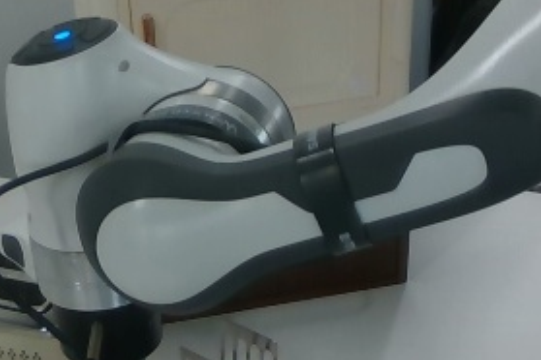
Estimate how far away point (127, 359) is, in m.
0.813
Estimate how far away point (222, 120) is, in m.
0.671
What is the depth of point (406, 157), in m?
0.584
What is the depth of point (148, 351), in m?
0.820
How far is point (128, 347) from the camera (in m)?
0.807
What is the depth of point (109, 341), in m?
0.802
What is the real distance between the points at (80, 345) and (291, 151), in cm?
26.0
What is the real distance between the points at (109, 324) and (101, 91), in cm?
16.8
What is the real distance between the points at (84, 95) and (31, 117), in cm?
3.6
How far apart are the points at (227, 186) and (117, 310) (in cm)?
20.9
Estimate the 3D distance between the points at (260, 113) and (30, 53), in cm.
14.2
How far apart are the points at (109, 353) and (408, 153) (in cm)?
29.3
